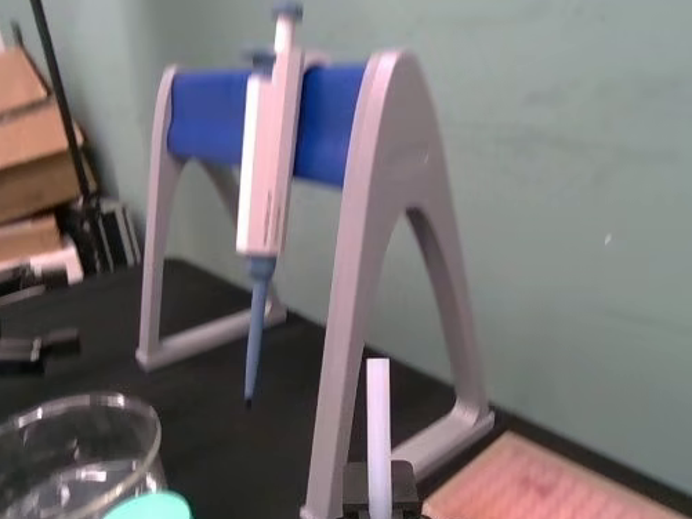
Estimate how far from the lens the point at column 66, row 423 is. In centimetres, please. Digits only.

27.2

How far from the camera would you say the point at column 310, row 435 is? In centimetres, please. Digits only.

41.7

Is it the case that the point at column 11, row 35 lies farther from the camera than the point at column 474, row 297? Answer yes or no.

yes

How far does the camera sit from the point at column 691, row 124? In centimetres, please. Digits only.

52.1

